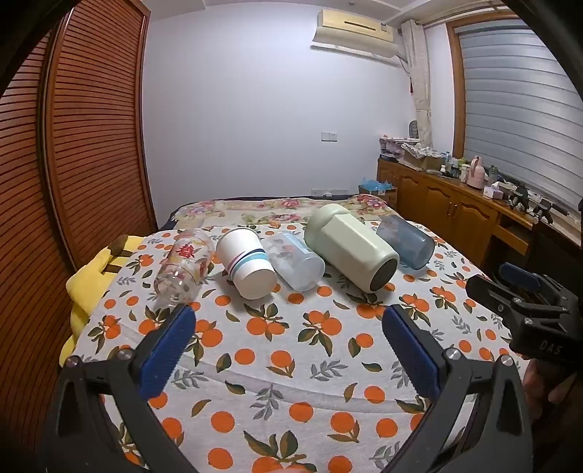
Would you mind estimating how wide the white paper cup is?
I'd put it at 0.055 m.
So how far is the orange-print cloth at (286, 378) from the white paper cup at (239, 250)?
That's roughly 0.167 m.
